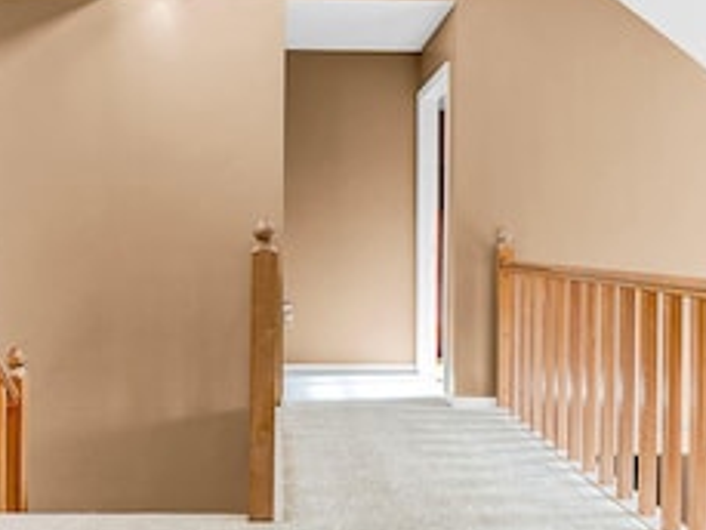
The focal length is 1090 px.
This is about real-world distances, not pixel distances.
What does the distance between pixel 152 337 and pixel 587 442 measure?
8.84 ft

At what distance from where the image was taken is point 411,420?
17.8 ft

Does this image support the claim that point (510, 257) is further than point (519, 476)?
Yes

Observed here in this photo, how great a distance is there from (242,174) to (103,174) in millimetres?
776

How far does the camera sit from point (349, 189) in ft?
25.3

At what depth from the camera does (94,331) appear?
19.8 feet

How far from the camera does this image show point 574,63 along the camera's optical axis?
6097 mm

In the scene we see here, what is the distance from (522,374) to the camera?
218 inches

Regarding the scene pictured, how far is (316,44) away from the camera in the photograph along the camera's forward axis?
7306 mm

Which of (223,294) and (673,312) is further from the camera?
(223,294)

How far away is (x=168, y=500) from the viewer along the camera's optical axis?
237 inches

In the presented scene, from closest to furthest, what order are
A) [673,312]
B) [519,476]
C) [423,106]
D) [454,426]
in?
[673,312], [519,476], [454,426], [423,106]

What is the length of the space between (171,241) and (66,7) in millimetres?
1425

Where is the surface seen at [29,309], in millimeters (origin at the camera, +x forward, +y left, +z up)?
(6028, 1807, -246)

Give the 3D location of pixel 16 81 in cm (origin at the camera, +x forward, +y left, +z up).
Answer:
(598, 188, 103)

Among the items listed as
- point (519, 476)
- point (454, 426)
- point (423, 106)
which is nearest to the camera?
point (519, 476)

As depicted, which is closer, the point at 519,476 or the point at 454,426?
the point at 519,476

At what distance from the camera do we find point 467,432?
16.8ft

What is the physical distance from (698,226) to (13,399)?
3864mm

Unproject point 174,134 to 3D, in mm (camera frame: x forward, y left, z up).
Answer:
(6019, 1000, 734)

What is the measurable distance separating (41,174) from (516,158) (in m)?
2.65

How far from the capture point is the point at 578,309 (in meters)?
4.54

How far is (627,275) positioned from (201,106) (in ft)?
9.75
